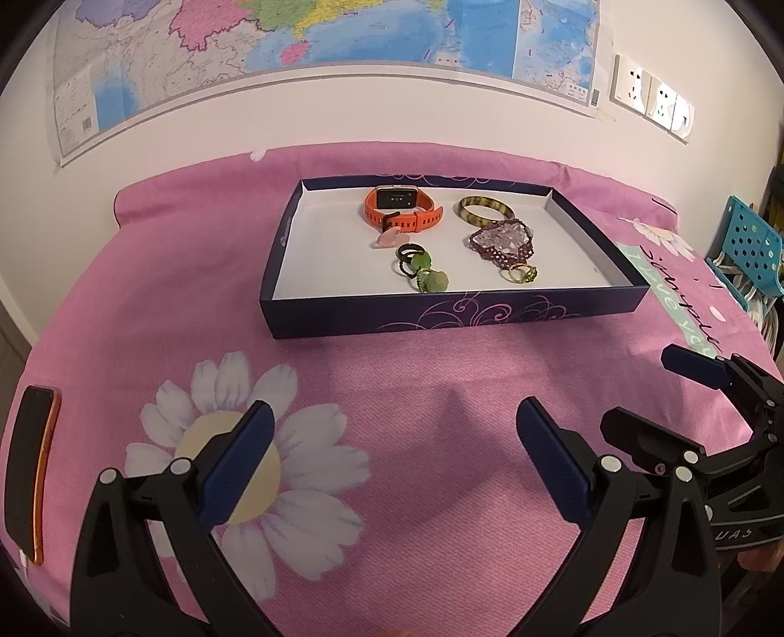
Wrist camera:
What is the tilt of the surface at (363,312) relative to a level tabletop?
roughly 88 deg
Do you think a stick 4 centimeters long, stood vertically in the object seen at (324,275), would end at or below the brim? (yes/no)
no
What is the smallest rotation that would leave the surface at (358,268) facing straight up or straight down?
roughly 1 deg
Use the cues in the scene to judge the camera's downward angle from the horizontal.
roughly 47 deg
